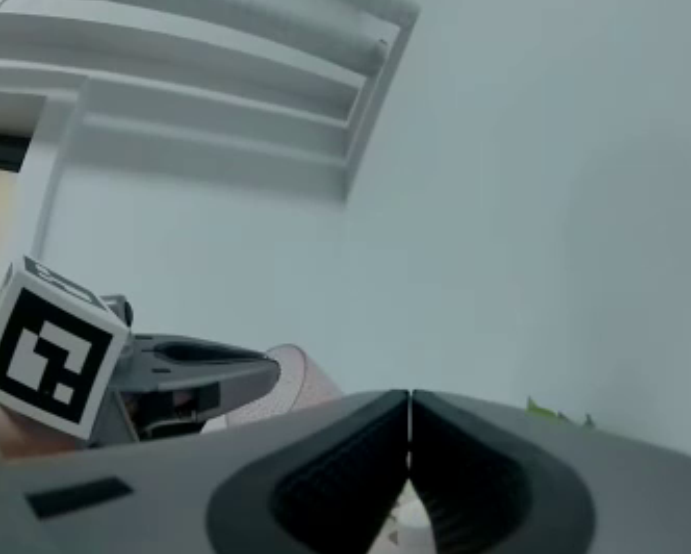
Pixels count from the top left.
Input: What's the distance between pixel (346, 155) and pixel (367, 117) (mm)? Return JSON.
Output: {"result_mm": 182}
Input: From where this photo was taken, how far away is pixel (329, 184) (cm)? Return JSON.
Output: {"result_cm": 114.8}
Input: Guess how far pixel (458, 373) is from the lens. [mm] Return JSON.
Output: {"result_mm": 553}
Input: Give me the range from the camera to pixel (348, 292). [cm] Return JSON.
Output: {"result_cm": 103.8}
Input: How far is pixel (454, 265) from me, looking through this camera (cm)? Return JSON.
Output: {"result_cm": 57.7}
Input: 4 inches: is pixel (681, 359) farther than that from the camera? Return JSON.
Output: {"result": true}
